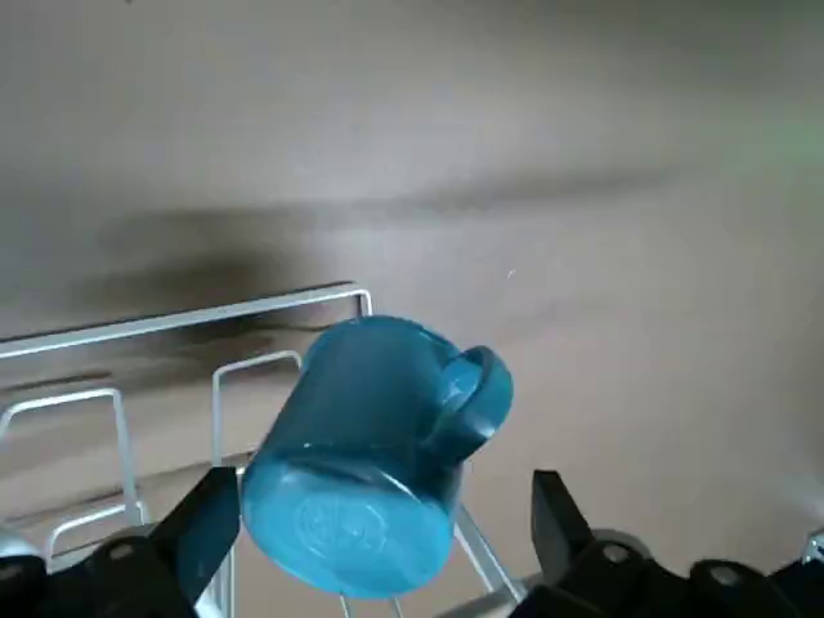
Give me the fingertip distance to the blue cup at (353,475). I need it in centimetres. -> 2.5
